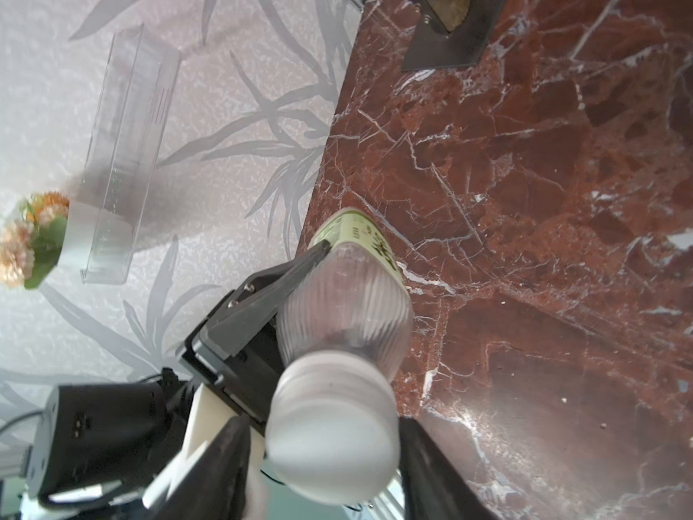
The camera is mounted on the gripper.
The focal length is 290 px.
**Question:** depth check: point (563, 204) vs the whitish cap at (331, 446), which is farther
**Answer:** point (563, 204)

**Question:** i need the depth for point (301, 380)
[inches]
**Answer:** about 3 in

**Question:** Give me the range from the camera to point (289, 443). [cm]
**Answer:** about 8 cm

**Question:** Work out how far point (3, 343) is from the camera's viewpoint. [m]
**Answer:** about 0.45 m

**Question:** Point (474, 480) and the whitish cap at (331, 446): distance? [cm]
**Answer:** about 35 cm

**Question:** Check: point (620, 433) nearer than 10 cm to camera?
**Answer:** no

